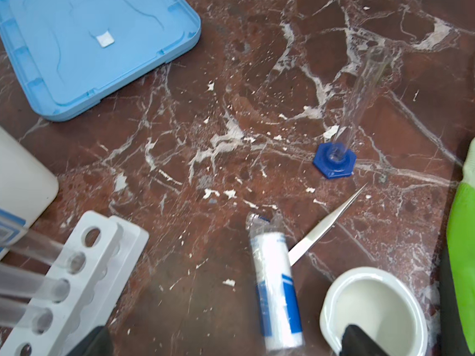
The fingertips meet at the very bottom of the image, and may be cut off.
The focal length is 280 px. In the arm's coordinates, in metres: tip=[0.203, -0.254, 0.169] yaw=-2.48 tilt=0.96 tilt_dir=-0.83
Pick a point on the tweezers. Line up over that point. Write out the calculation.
Tweezers: at (326, 228)
Where the gripper would land: (245, 344)
Gap right in the picture ≈ 0.079 m
Gap up in the picture ≈ 0.088 m
Picture right, in the arm's axes = (cos(yaw), sin(yaw)) = (cos(-2.48), sin(-2.48)) = (-0.789, -0.614)
Picture up, in the arm's axes = (-sin(yaw), cos(yaw)) = (0.614, -0.789)
Move = gap right × picture right + gap up × picture up = 0.079 × (-0.789, -0.614) + 0.088 × (0.614, -0.789) = (-0.008, -0.118) m
Target = tip + move = (0.203, -0.254) + (-0.008, -0.118) = (0.195, -0.372) m
Length of the move = √((-0.008)² + (-0.118)²) = 0.118 m
Lined up to begin with (within 0.02 m)? 0.118 ≥ 0.02, so no
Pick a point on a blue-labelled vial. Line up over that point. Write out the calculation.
Blue-labelled vial: at (276, 293)
Where the gripper would land: (245, 344)
Gap right in the picture ≈ 0.028 m
Gap up in the picture ≈ 0.033 m
Picture right, in the arm's axes = (cos(yaw), sin(yaw)) = (cos(-2.48), sin(-2.48)) = (-0.789, -0.614)
Picture up, in the arm's axes = (-sin(yaw), cos(yaw)) = (0.614, -0.789)
Move = gap right × picture right + gap up × picture up = 0.028 × (-0.789, -0.614) + 0.033 × (0.614, -0.789) = (-0.002, -0.043) m
Target = tip + move = (0.203, -0.254) + (-0.002, -0.043) = (0.201, -0.297) m
Length of the move = √((-0.002)² + (-0.043)²) = 0.043 m
Lined up to begin with (within 0.02 m)? 0.043 ≥ 0.02, so no
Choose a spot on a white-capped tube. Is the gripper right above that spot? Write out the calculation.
White-capped tube: at (2, 232)
Where the gripper would land: (245, 344)
Gap right in the picture ≈ -0.134 m
Gap up in the picture ≈ 0.055 m
Picture right, in the arm's axes = (cos(yaw), sin(yaw)) = (cos(-2.48), sin(-2.48)) = (-0.789, -0.614)
Picture up, in the arm's axes = (-sin(yaw), cos(yaw)) = (0.614, -0.789)
Move = gap right × picture right + gap up × picture up = -0.134 × (-0.789, -0.614) + 0.055 × (0.614, -0.789) = (0.139, 0.039) m
Target = tip + move = (0.203, -0.254) + (0.139, 0.039) = (0.342, -0.215) m
Length of the move = √(0.139² + 0.039²) = 0.144 m
Lined up (within 0.02 m)? 0.144 ≥ 0.02, so no
